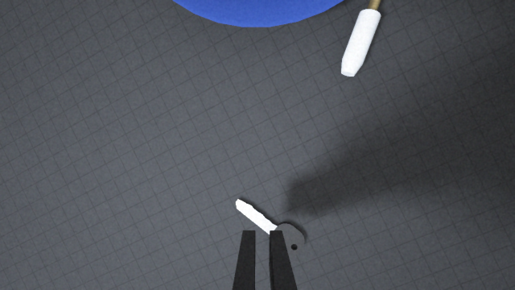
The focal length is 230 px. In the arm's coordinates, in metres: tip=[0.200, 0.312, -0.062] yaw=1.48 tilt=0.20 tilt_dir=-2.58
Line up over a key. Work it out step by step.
Key: at (267, 225)
Spot straight below the gripper: (267, 223)
Offset right in the picture ≈ 0.000 m
Offset up in the picture ≈ -0.002 m
Picture right, in the arm's axes = (cos(yaw), sin(yaw)) = (cos(1.48), sin(1.48)) = (0.091, 0.996)
Picture up, in the arm's axes = (-sin(yaw), cos(yaw)) = (-0.996, 0.091)
Move = offset right × picture right + offset up × picture up = 0.000 × (0.091, 0.996) + (-0.002) × (-0.996, 0.091) = (0.002, 0.000) m
New position = tip + move = (0.200, 0.312) + (0.002, 0.000) = (0.202, 0.312) m
Length of the move = √(0.002² + 0.000²) = 0.002 m
Lined up already (within 0.02 m)? 0.002 < 0.02, so yes
